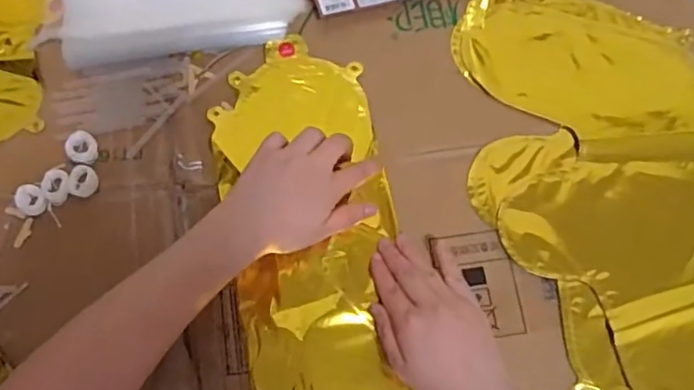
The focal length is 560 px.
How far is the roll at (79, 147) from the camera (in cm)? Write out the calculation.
Opposite edges: (81, 130), (81, 164)
True size ≈ 3.0 cm
Size in the image = 164 - 130 = 34 px
Distance = focal length · true size / size in the image = 560 · 3.0 / 34 = 49.4 cm
